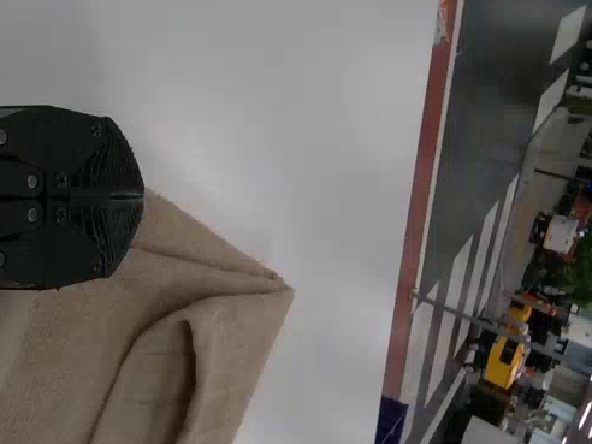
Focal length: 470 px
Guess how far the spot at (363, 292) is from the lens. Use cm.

59.2 centimeters

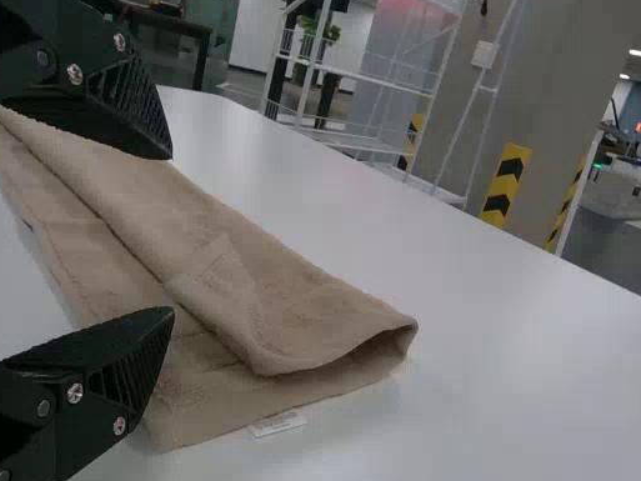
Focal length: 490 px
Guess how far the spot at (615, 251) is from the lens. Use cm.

428.2 centimeters

